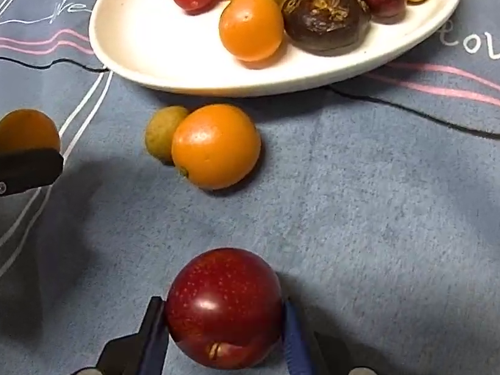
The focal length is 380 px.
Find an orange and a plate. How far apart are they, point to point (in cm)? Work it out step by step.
Orange: at (217, 142), depth ≈ 15.4 cm
Plate: at (159, 46), depth ≈ 23.0 cm
Difference across the image ≈ 9.1 cm
Depth difference = 23.0 - 15.4 = 7.6 cm
Straight-line distance = √(difference across the image² + depth difference²) = √(9.1² + 7.6²) = 11.9 cm
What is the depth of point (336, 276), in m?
0.143
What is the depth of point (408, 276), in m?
0.132
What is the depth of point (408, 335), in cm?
12.3
